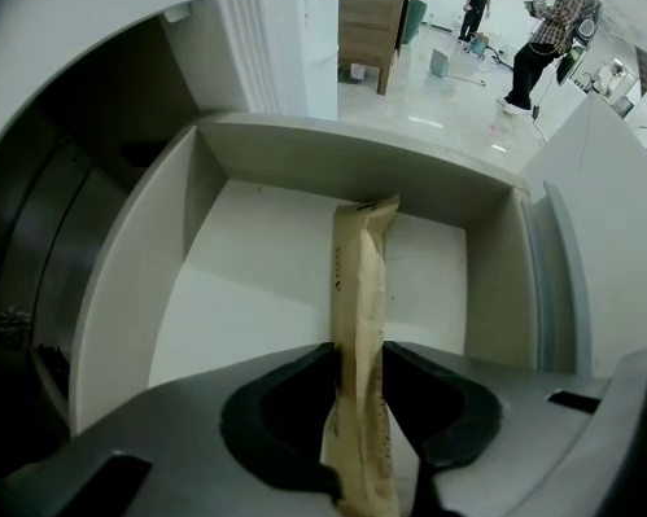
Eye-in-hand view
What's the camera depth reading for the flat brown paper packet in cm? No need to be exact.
10 cm

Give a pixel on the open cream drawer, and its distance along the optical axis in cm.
254,293, 13 cm

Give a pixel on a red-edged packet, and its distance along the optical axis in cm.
no red-edged packet in view

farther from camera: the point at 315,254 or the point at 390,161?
the point at 315,254

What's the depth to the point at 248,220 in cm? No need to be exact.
14 cm

